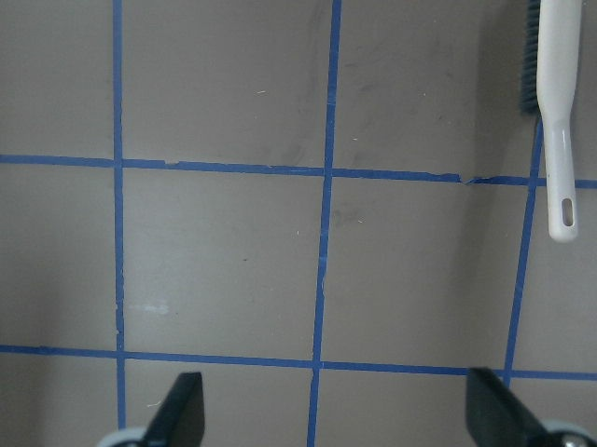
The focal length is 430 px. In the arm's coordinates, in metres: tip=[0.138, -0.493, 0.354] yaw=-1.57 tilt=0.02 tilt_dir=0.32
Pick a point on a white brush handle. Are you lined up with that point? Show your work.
White brush handle: at (561, 14)
Going straight down, the gripper lands at: (314, 247)
Gap right in the image ~ 0.244 m
Gap up in the image ~ 0.234 m
Image right, in the arm's axes = (cos(yaw), sin(yaw)) = (cos(-1.57), sin(-1.57)) = (0.001, -1.000)
Image up, in the arm's axes = (-sin(yaw), cos(yaw)) = (1.000, 0.001)
Move = gap right * image right + gap up * image up = 0.244 * (0.001, -1.000) + 0.234 * (1.000, 0.001) = (0.234, -0.244) m
Goal = tip + move = (0.138, -0.493) + (0.234, -0.244) = (0.372, -0.737) m
Distance to move = sqrt(0.234**2 + (-0.244)**2) = 0.338 m
Lined up (within 0.02 m)? 0.338 >= 0.02, so no
